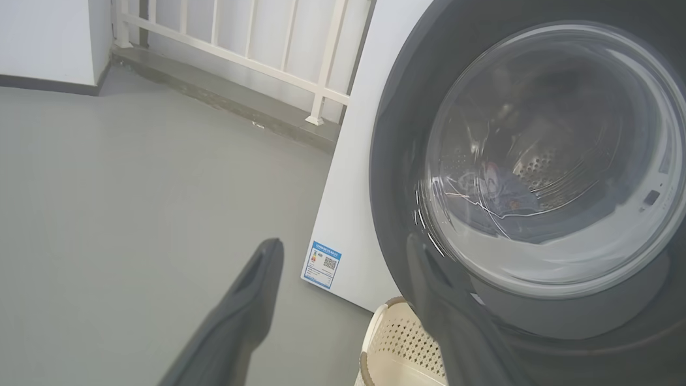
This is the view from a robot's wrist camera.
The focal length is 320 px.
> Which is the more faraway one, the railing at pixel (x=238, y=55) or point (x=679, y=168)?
The railing at pixel (x=238, y=55)
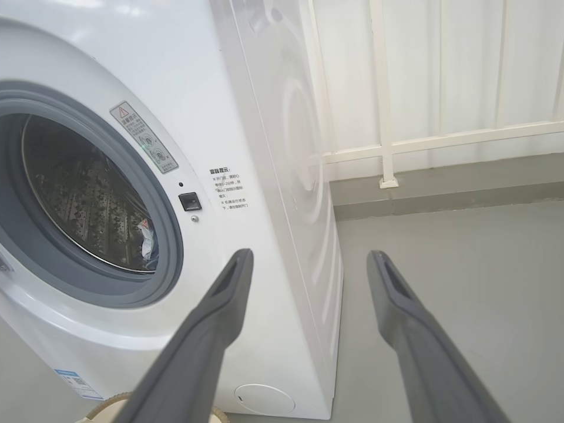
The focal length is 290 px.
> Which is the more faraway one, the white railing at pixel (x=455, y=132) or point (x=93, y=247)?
The white railing at pixel (x=455, y=132)
